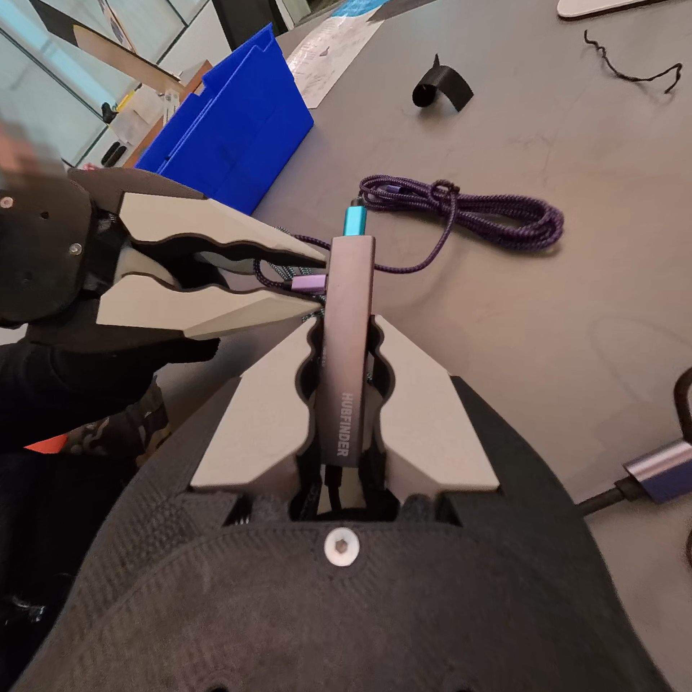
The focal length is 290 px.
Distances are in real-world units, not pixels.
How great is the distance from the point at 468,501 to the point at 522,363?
10.4cm

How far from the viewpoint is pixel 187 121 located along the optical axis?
46.1 cm

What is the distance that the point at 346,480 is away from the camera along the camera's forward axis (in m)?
0.163

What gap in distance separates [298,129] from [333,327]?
0.391 m

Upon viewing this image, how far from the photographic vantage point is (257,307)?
0.447 feet

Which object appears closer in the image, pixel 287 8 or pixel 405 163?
pixel 405 163

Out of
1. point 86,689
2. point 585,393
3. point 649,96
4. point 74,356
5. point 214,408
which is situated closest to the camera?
point 86,689

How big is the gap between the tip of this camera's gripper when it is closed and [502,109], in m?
0.216

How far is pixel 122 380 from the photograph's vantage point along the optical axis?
9.45 inches

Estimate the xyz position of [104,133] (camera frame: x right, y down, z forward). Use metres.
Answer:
(-2.971, -2.612, 3.575)

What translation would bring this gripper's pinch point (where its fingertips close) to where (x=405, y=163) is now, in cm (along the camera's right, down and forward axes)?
(5.3, -14.7, 10.6)

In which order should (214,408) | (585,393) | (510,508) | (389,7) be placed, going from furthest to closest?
(389,7)
(585,393)
(214,408)
(510,508)

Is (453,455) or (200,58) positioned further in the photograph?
(200,58)

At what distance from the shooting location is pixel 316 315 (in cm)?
13.1

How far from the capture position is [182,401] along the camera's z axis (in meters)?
0.287

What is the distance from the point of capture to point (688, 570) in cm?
9.1

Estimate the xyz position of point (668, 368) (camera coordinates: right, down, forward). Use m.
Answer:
(0.126, 0.009, 0.113)

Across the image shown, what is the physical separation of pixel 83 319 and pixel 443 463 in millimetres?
164

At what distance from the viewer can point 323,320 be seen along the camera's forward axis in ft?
0.433

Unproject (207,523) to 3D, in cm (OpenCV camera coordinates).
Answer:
(-2.7, 3.4, 5.6)

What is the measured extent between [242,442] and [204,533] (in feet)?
0.068

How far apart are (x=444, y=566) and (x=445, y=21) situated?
503 mm

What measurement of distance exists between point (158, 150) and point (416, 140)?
0.415 m

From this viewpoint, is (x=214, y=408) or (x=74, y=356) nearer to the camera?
(x=214, y=408)

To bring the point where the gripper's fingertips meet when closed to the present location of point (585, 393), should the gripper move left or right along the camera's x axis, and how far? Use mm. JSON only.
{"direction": "right", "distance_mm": 102}

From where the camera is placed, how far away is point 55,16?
26.97 inches

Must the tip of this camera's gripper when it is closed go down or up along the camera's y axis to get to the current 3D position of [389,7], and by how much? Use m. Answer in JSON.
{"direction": "up", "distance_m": 0.505}
